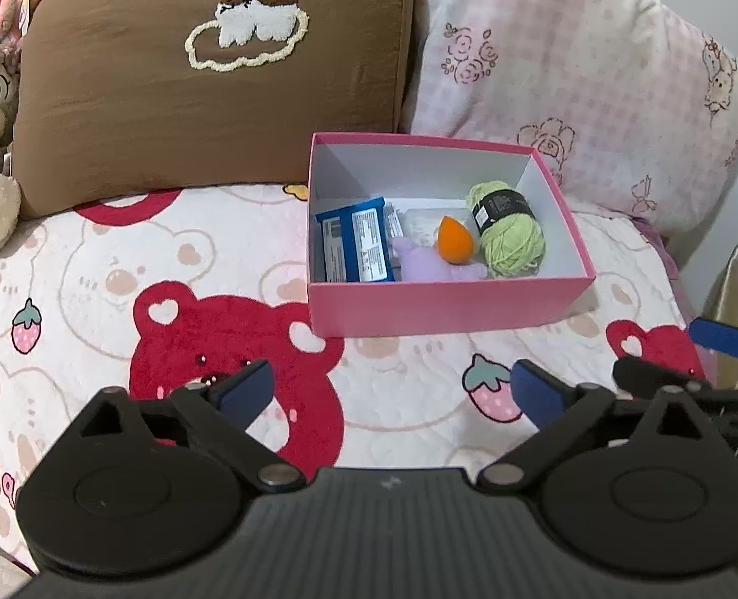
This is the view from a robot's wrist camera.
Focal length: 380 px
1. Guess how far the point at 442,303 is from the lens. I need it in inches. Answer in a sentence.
It's roughly 14.0in from the lens.
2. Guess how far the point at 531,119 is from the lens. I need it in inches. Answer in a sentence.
It's roughly 17.6in from the lens.
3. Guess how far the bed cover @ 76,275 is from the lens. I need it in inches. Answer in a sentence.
It's roughly 15.9in from the lens.
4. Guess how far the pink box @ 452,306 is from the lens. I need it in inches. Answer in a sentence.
It's roughly 14.3in from the lens.
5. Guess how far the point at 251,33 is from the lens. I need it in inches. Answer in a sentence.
It's roughly 13.7in from the lens.
